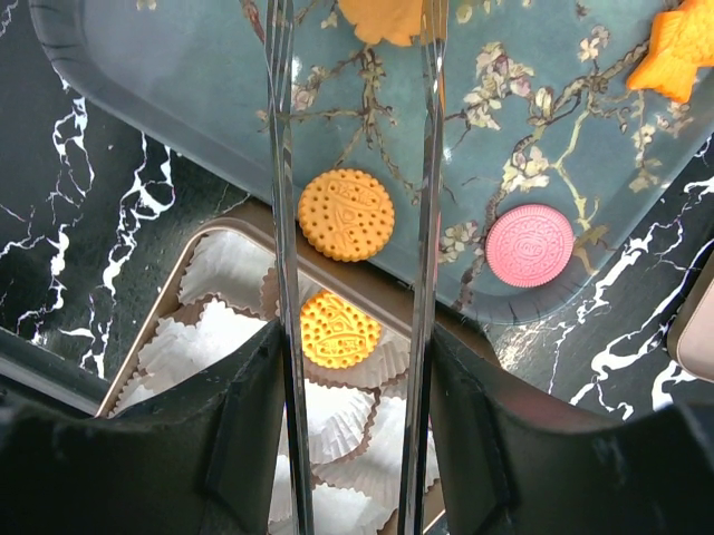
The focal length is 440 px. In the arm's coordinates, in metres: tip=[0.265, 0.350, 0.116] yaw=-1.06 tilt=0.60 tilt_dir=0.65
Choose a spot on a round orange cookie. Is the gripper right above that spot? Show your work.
Round orange cookie: pixel (346, 208)
Spot straight below the gripper: (373, 266)
Offset right in the image ~ -0.012 m
Offset up in the image ~ 0.031 m
Image right, in the arm's axes = (cos(yaw), sin(yaw)) = (cos(-1.06), sin(-1.06)) = (0.489, -0.872)
Image up, in the arm's axes = (-sin(yaw), cos(yaw)) = (0.872, 0.489)
Move = offset right * image right + offset up * image up = -0.012 * (0.489, -0.872) + 0.031 * (0.872, 0.489) = (0.021, 0.026) m
New position = tip + move = (0.265, 0.350) + (0.021, 0.026) = (0.286, 0.376) m
Length of the move = sqrt(0.021**2 + 0.026**2) = 0.033 m
Lined up (within 0.02 m)? 0.033 >= 0.02, so no
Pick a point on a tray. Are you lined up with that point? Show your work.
Tray: pixel (547, 127)
Spot straight below the gripper: (373, 266)
Offset right in the image ~ 0.086 m
Offset up in the image ~ 0.069 m
Image right, in the arm's axes = (cos(yaw), sin(yaw)) = (cos(-1.06), sin(-1.06)) = (0.489, -0.872)
Image up, in the arm's axes = (-sin(yaw), cos(yaw)) = (0.872, 0.489)
Move = offset right * image right + offset up * image up = 0.086 * (0.489, -0.872) + 0.069 * (0.872, 0.489) = (0.102, -0.041) m
New position = tip + move = (0.265, 0.350) + (0.102, -0.041) = (0.367, 0.309) m
Length of the move = sqrt(0.102**2 + (-0.041)**2) = 0.110 m
Lined up (within 0.02 m)? 0.110 >= 0.02, so no
